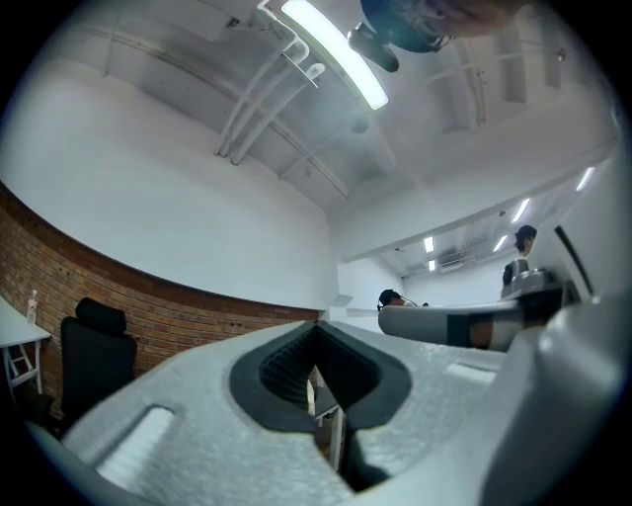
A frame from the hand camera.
Of the point at (211, 197) and the point at (306, 204), which has the smaller depth?
The point at (211, 197)
Identify whichever of the point at (227, 203) and the point at (372, 246) lies farther from the camera.
The point at (372, 246)
How far does the point at (207, 207) sit from the point at (251, 140) (feet)? No need to be exact.
3 ft
Say which is nearer to the lens: the point at (251, 140) or the point at (407, 269).
The point at (251, 140)
Estimate the distance between the camera and the point at (207, 207). I need it in feet. No need to be exact.
4 ft
